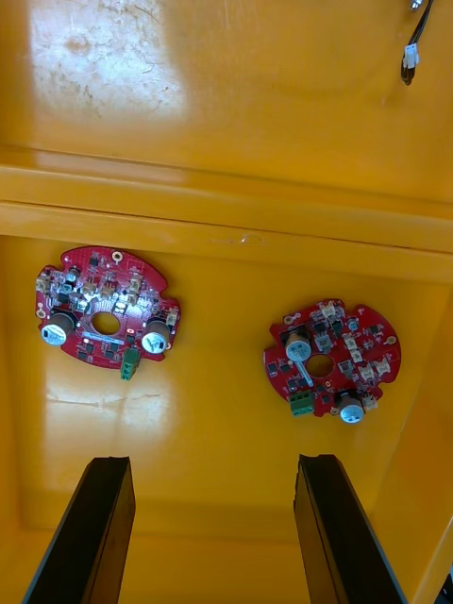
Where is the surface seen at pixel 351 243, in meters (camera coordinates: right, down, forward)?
(0.062, -0.023, 0.171)

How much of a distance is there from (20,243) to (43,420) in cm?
13.9

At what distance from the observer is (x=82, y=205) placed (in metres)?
0.16

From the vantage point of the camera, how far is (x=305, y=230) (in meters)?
0.17

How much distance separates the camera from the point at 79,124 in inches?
8.24

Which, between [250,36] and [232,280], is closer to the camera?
[250,36]

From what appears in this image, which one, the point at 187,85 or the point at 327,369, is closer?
the point at 187,85

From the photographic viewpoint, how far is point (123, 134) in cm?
21.2

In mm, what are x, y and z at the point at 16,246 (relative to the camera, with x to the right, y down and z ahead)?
(-125, -29, 229)

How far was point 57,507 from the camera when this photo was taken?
0.31m

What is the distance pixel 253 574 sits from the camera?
1.012 feet

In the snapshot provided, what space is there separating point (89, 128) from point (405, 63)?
16.4 centimetres

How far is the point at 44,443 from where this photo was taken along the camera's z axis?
0.29m

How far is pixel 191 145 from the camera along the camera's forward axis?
21.5 cm

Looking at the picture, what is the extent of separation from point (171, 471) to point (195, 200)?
23.2 centimetres

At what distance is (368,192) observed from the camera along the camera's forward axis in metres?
0.23

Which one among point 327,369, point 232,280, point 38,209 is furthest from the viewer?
point 327,369

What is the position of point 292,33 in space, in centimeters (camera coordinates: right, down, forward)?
(4.0, -13.9, 19.6)

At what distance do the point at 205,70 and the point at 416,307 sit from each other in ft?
0.66

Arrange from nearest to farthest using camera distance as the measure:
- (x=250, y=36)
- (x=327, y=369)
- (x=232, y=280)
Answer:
(x=250, y=36) < (x=232, y=280) < (x=327, y=369)

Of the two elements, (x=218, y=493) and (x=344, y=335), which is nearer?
(x=344, y=335)

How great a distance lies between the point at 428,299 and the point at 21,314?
0.28 meters

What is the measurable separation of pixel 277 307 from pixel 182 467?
15.7 centimetres
